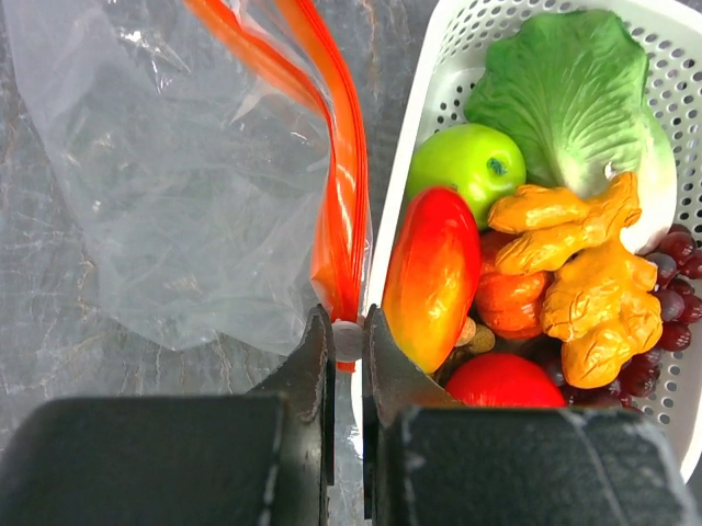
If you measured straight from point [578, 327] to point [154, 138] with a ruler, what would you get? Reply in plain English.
It's about 327 mm.
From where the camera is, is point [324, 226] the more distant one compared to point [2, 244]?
no
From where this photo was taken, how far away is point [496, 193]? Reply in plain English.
It's roughly 278 mm from the lens.
